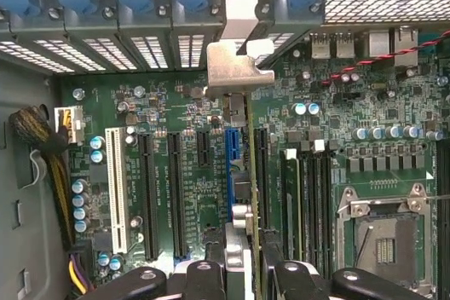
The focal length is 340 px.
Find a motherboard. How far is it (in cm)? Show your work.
Pixel: (344, 145)
Opposite edges: (69, 157), (437, 171)
Apparent size = √((437 - 69)² + (171 - 157)²) = 368 px
Physical size ≈ 27.6 cm
Depth = focal length × physical size / apparent size = 340 × 27.6 / 368 = 25.5 cm
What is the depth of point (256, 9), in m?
0.134
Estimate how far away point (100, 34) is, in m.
0.135
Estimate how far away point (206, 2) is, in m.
0.125
